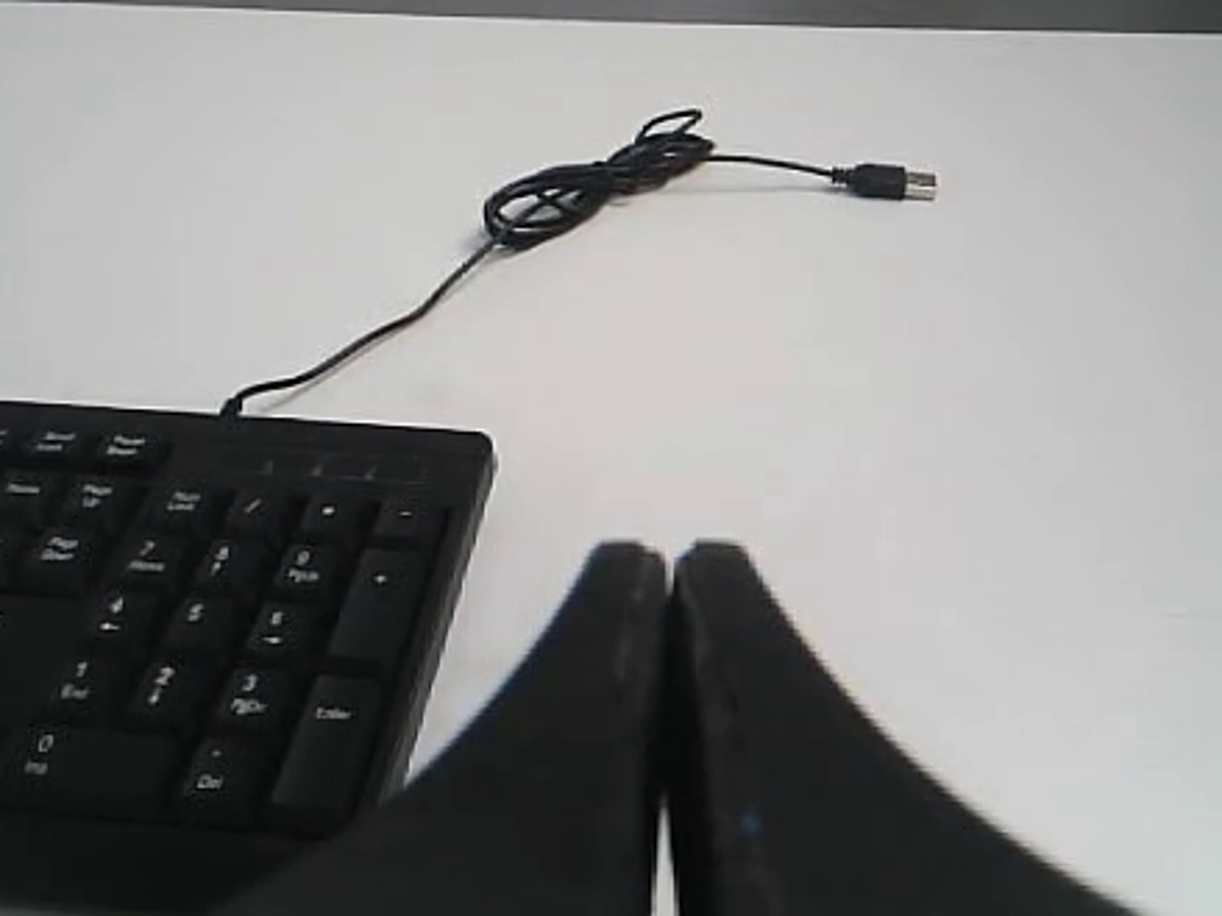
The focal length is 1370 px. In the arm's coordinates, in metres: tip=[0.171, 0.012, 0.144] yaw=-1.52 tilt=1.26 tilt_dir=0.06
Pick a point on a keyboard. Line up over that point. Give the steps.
Keyboard: pixel (98, 655)
Going straight down, the gripper lands: below the picture
Error right in the picture: about -0.122 m
Error up in the picture: about 0.122 m
Picture right, in the arm's axes = (cos(yaw), sin(yaw)) = (cos(-1.52), sin(-1.52)) = (0.051, -0.999)
Picture up, in the arm's axes = (-sin(yaw), cos(yaw)) = (0.999, 0.051)
Move = error right * picture right + error up * picture up = -0.122 * (0.051, -0.999) + 0.122 * (0.999, 0.051) = (0.116, 0.128) m
Target = tip + move = (0.171, 0.012) + (0.116, 0.128) = (0.287, 0.140) m
Length of the move = sqrt(0.116^2 + 0.128^2) = 0.173 m
Already lined up (within 0.02 m)? 0.173 >= 0.02, so no
